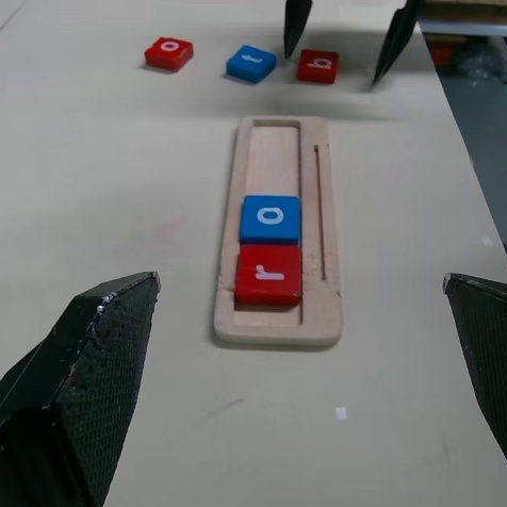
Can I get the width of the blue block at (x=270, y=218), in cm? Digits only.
3
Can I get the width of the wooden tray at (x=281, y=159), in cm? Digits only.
6
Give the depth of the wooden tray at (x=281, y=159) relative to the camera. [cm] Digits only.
26
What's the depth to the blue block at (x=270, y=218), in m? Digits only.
0.22
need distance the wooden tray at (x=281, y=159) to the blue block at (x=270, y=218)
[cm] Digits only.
6
